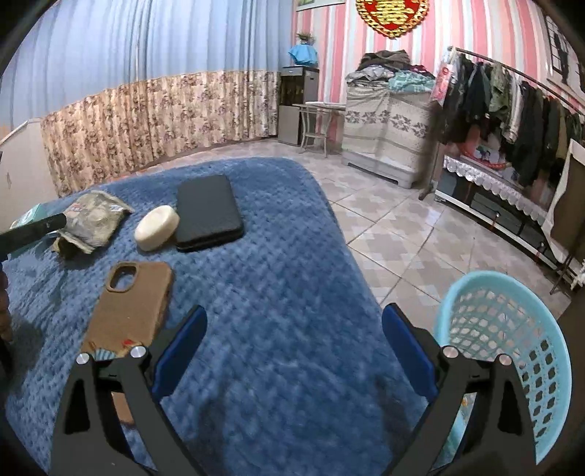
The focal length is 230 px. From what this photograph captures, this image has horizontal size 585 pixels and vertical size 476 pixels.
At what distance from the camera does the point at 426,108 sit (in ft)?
4.21

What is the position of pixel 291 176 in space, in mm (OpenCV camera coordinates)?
(-3, -107, 366)

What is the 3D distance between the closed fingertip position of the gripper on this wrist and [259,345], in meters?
0.05

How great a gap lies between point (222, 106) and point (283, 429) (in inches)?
110.44

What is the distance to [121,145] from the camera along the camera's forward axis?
1593mm

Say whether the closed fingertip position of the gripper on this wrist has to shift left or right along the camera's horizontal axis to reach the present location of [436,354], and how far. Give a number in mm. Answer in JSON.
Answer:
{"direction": "right", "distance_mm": 52}

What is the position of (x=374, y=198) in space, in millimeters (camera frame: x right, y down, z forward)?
(577, -299, 1516)

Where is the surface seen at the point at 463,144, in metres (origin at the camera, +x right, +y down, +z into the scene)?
(1.530, -0.863, 1.455)

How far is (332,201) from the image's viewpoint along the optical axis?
1.43 metres

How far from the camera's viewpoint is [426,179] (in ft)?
5.89

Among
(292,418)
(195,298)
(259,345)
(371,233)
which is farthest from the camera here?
(371,233)

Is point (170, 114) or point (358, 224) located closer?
point (358, 224)

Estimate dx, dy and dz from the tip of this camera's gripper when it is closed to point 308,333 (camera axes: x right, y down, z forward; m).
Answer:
(0.009, 0.031, 0.026)

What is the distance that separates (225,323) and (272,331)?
0.04 meters

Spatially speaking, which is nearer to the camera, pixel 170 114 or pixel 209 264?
pixel 209 264

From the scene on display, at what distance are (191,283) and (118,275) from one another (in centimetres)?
8.3

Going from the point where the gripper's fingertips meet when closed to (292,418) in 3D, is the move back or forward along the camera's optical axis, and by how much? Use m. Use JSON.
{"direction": "back", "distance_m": 0.026}

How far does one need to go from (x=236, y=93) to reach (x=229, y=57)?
487 mm

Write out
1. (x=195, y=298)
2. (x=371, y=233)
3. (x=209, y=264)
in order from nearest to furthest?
1. (x=195, y=298)
2. (x=209, y=264)
3. (x=371, y=233)

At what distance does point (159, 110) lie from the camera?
173.3 centimetres

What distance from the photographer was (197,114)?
2070 mm

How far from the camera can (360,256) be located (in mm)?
1002

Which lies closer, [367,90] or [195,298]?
[195,298]

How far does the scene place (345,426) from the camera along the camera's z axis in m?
0.10

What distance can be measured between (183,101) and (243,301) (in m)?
2.55

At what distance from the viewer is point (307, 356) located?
0.14 metres

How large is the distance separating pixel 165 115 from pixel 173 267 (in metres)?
2.43
